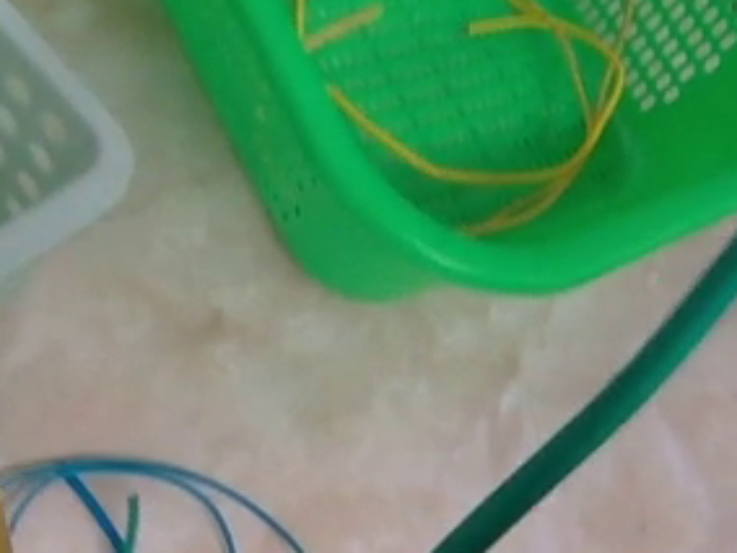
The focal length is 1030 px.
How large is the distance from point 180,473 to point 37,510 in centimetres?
4.3

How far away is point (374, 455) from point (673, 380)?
146 millimetres

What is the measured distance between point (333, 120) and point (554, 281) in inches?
3.05

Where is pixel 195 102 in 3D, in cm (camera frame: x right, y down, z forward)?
(-6.5, -6.6, 38.3)

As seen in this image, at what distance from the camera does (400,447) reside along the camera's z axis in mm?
359

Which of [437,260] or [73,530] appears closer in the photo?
[437,260]

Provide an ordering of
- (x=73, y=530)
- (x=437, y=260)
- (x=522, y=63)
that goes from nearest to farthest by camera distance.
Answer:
(x=437, y=260) < (x=73, y=530) < (x=522, y=63)

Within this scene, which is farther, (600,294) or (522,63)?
(522,63)

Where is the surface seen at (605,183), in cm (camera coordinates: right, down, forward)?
(10.7, -4.2, 45.7)

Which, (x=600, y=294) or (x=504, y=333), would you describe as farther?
(x=600, y=294)

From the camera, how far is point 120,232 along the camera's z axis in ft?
1.14

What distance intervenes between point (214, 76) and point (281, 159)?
0.05 m

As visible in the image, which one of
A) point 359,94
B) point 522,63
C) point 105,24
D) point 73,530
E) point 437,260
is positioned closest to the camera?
point 437,260

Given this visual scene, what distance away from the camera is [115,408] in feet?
1.05

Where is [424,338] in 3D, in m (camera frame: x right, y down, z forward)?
(0.021, 0.022, 0.383)

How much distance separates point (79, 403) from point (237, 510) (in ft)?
0.19

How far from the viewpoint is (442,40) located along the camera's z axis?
0.45 metres

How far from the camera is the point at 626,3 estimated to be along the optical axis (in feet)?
1.52

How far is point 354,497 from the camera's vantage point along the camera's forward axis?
1.129ft

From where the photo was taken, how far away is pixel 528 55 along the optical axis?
0.47 m

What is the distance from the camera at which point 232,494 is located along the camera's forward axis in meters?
0.33

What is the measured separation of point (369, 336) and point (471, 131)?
0.11 m

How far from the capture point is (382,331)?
37.6 centimetres
